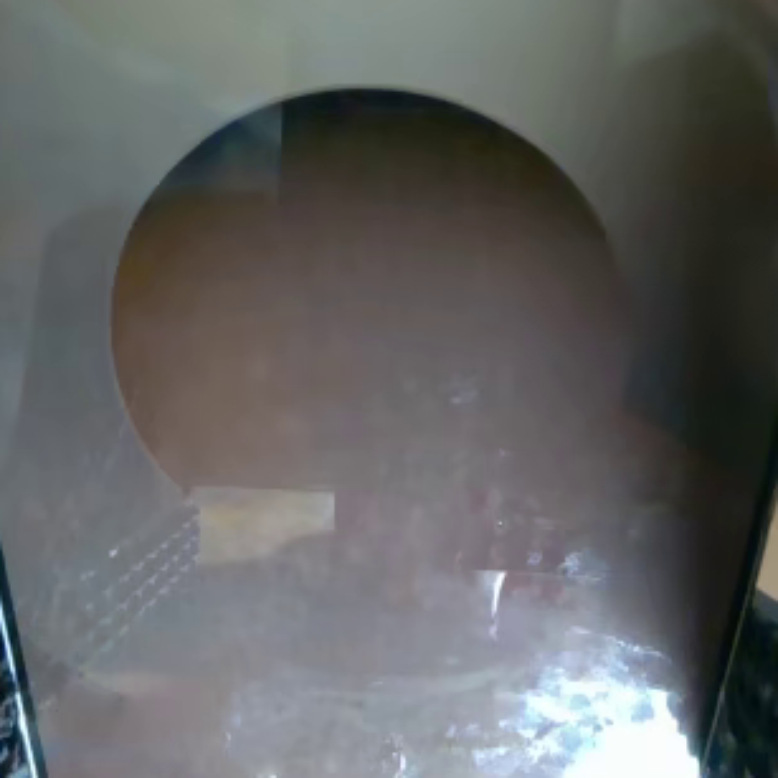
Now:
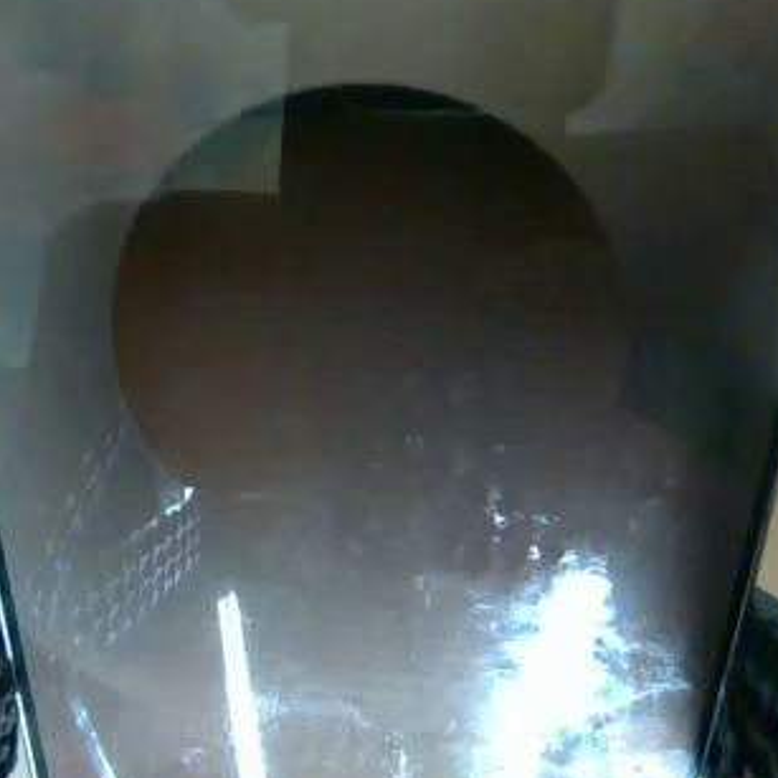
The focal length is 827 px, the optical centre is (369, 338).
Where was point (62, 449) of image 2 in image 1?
moved
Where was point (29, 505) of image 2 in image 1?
moved
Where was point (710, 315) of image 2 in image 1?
moved
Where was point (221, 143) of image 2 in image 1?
moved
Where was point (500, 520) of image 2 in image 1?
moved
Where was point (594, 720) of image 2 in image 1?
moved
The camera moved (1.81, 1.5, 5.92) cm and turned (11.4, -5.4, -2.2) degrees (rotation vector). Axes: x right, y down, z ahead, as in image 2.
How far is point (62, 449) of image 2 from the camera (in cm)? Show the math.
Same point in image 1: it moved, so can't triangulate
Estimated depth ≈ 8.1 cm
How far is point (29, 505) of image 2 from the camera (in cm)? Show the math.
Same point in image 1: it moved, so can't triangulate
Estimated depth ≈ 8.3 cm
